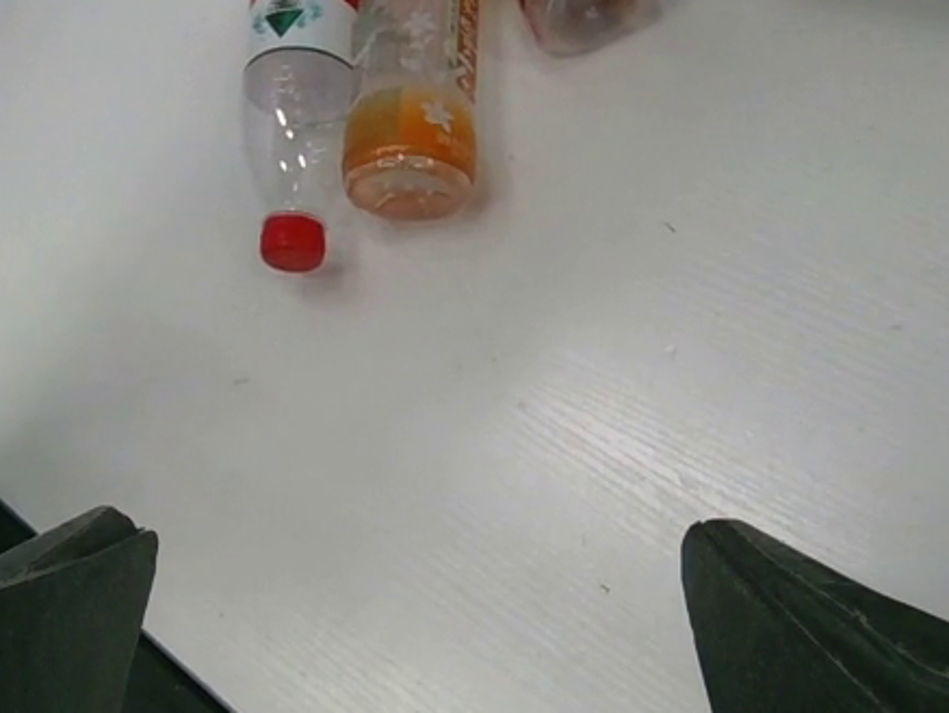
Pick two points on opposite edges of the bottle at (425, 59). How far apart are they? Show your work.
Real size ≈ 5.8 cm
Opposite edges: (358, 58), (478, 61)
Size in the image = √((478 − 358)² + (61 − 58)²) = 120 px
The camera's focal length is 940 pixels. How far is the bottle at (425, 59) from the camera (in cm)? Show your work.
Distance = focal length × real size / size in the image = 940 × 5.8 / 120 = 45.4 cm
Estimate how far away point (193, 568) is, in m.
0.470
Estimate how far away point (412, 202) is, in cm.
45.8
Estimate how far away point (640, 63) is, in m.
0.466
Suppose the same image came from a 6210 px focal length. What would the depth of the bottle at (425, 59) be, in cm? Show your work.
Distance = focal length × real size / size in the image = 6210 × 5.8 / 120 = 300.1 cm
